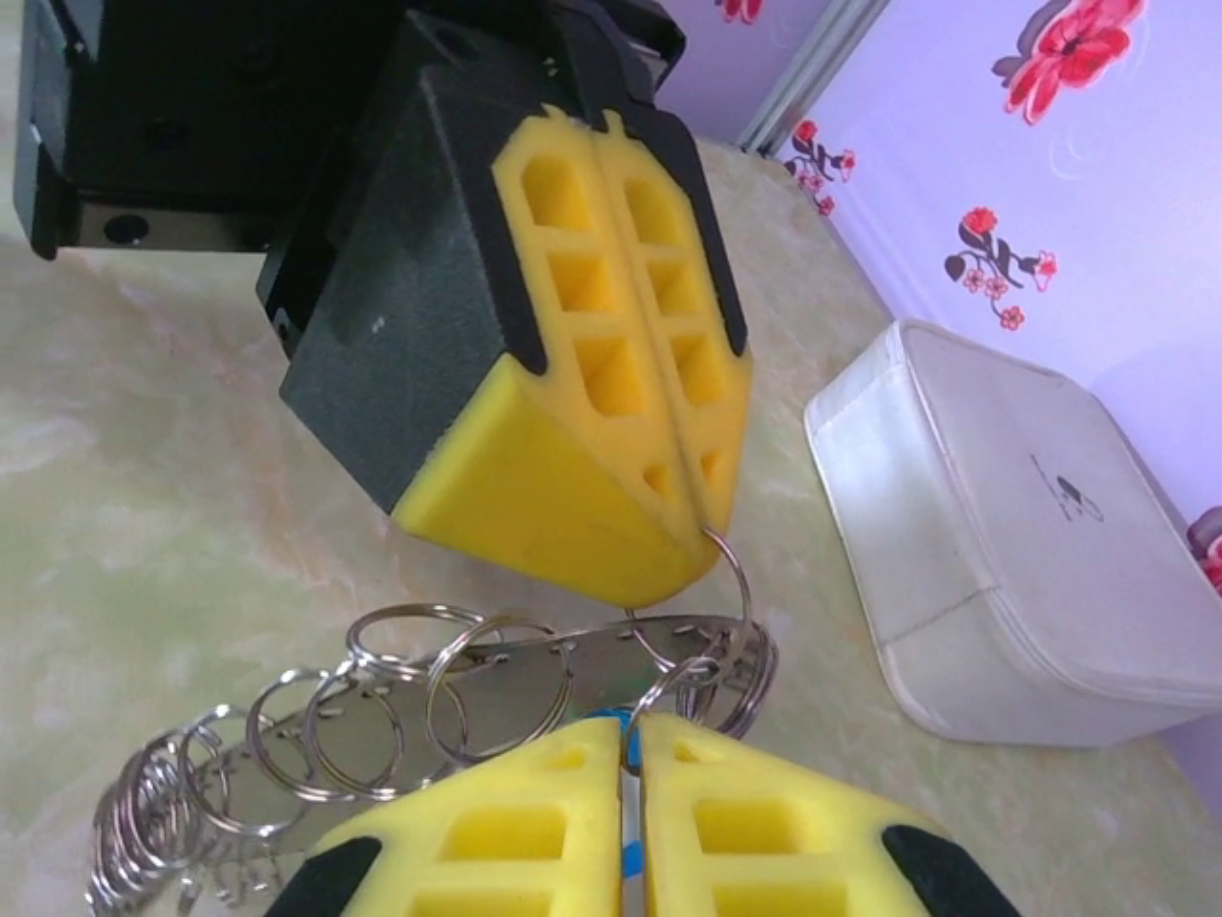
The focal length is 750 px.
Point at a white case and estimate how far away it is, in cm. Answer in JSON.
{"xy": [1041, 610], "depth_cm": 37.8}
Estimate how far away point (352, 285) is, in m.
0.101
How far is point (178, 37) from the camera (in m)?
0.084
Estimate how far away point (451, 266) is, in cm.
8.6
